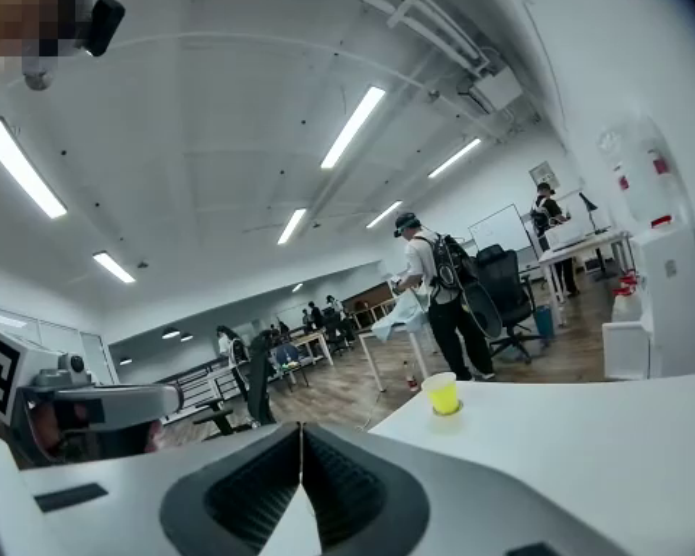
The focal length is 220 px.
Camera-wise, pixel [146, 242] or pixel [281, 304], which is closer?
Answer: pixel [146, 242]
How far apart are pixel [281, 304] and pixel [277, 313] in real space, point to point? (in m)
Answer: 0.25
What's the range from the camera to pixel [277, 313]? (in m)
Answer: 5.31
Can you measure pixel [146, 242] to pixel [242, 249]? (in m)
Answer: 2.06
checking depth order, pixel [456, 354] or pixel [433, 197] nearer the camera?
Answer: pixel [456, 354]
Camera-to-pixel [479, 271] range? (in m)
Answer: 2.38
